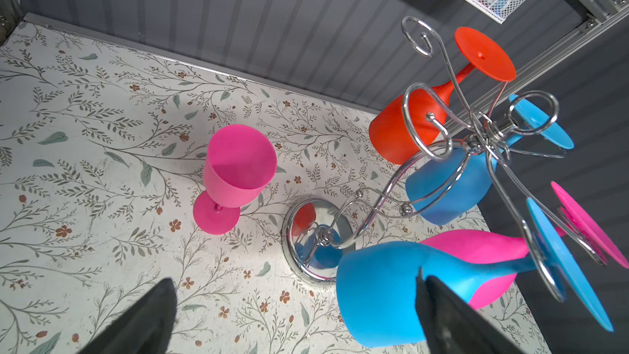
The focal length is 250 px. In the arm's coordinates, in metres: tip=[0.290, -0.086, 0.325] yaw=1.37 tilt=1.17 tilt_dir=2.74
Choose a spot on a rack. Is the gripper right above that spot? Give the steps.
Rack: pixel (320, 218)
Where the gripper would land: (196, 335)
Gap right in the picture ≈ 0.182 m
Gap up in the picture ≈ 0.171 m
Picture right, in the arm's axes = (cos(yaw), sin(yaw)) = (cos(1.37), sin(1.37)) = (0.199, 0.980)
Picture up, in the arm's axes = (-sin(yaw), cos(yaw)) = (-0.980, 0.199)
Move = gap right × picture right + gap up × picture up = 0.182 × (0.199, 0.980) + 0.171 × (-0.980, 0.199) = (-0.131, 0.212) m
Goal = tip + move = (0.290, -0.086) + (-0.131, 0.212) = (0.159, 0.126) m
Length of the move = √((-0.131)² + 0.212²) = 0.249 m
Lined up (within 0.02 m)? 0.249 ≥ 0.02, so no
